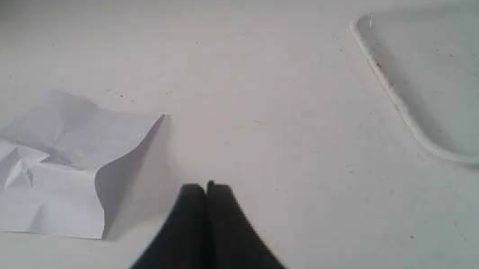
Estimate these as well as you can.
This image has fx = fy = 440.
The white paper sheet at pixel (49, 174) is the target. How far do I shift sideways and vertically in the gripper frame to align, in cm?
10.3 centimetres left and 8.0 centimetres down

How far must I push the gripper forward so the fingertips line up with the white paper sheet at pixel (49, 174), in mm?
approximately 160 millimetres

